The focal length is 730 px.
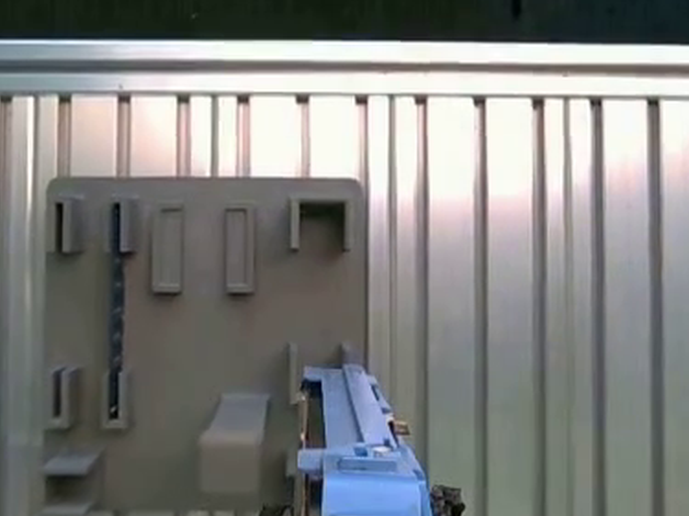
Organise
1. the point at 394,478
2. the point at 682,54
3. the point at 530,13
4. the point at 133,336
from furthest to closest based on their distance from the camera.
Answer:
the point at 530,13 → the point at 682,54 → the point at 133,336 → the point at 394,478

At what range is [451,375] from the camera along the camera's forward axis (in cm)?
49.0

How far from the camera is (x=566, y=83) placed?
49.5 centimetres

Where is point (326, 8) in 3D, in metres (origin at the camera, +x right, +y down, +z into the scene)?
(-0.033, -0.450, 1.293)

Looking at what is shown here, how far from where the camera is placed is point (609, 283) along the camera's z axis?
1.630 feet

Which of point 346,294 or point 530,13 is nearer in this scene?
point 346,294

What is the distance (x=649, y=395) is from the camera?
498 mm

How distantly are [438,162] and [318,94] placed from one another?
9.2 centimetres

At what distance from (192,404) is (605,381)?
0.28 metres

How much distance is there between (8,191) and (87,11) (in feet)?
3.01

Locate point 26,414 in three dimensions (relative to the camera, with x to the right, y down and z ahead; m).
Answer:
(-0.209, 0.103, 0.471)

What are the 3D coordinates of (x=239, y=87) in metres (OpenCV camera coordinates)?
(-0.070, -0.114, 0.480)

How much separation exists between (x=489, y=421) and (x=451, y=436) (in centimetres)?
2.7

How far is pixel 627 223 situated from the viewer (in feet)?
1.63

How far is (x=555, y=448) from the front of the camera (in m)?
0.49

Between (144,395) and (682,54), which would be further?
(682,54)

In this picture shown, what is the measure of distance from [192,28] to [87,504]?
1015 millimetres

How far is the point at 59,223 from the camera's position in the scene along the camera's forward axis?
44.7cm

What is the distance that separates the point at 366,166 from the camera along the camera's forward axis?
48.7 centimetres

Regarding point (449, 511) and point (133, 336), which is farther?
point (133, 336)

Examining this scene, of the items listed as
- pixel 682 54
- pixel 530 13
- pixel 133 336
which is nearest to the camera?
pixel 133 336

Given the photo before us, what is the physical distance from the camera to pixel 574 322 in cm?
49.5

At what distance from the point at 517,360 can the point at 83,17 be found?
1089 millimetres
